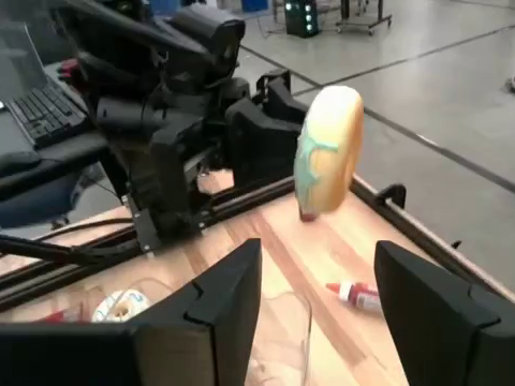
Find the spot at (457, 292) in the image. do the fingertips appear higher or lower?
higher
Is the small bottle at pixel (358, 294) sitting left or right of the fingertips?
right
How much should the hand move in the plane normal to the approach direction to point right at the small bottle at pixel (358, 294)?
right: 9.4 centimeters; down: 26.0 centimeters
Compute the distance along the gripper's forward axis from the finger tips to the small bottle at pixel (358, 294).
33.1 centimeters
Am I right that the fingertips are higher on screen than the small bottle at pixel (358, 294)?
yes
